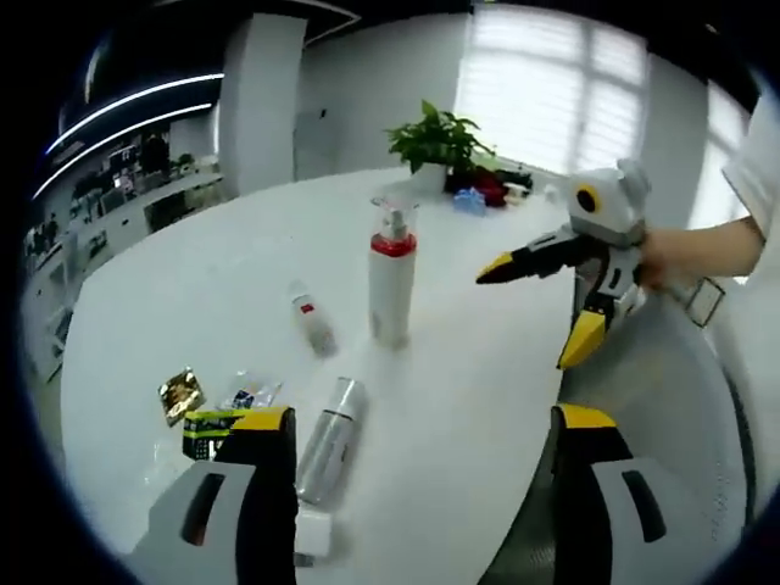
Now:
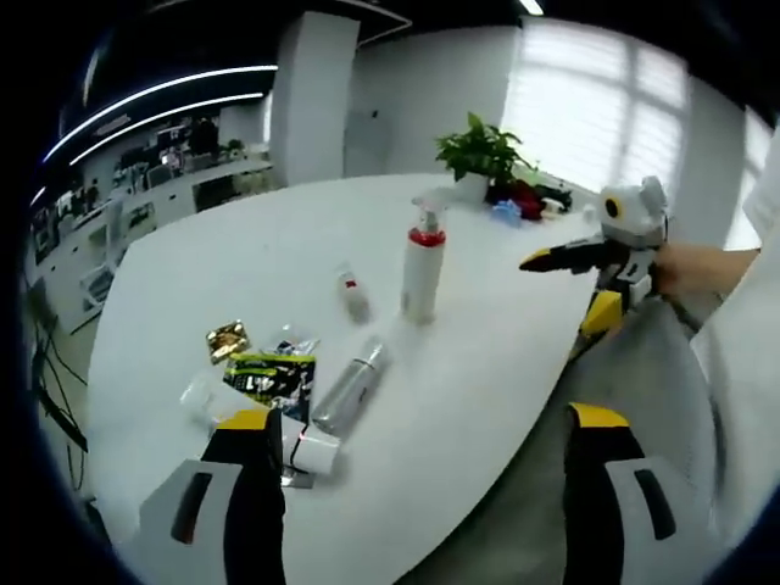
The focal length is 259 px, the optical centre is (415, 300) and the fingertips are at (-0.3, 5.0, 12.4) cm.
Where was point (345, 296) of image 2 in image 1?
[304, 324]
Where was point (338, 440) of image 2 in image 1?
[328, 512]
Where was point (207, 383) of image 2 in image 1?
[167, 453]
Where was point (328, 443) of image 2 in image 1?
[319, 516]
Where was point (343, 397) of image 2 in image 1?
[318, 462]
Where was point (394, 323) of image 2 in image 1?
[364, 351]
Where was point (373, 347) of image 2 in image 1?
[344, 391]
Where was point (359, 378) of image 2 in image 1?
[334, 434]
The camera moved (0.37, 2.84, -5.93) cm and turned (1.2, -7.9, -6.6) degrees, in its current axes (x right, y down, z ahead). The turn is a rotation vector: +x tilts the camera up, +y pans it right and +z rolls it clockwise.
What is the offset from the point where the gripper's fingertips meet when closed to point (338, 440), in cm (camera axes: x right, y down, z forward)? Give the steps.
Match in image 1: (328, 512)
Lens distortion: too large to triangulate
Depth ≈ 19.3 cm
Right of the camera ≈ -6.7 cm
Down from the camera ≈ 12.1 cm
Offset = (right, down, depth) − fingertips = (-6.7, 12.1, 19.3) − (-0.3, 5.0, 12.4) = (-6.4, 7.1, 6.9) cm
Would closing now pinch that exact spot? no
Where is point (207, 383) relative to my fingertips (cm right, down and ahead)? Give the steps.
Match in image 1: (167, 453)
Lens distortion: too large to triangulate
Depth ≈ 19.8 cm
Right of the camera ≈ -22.2 cm
Down from the camera ≈ 8.8 cm
Offset = (right, down, depth) − fingertips = (-22.2, 8.8, 19.8) − (-0.3, 5.0, 12.4) = (-21.9, 3.8, 7.4) cm
Would closing now pinch that exact spot? no
